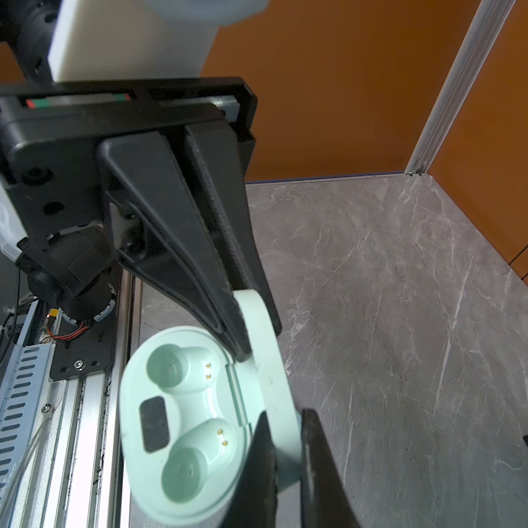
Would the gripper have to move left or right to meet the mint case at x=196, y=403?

Left.

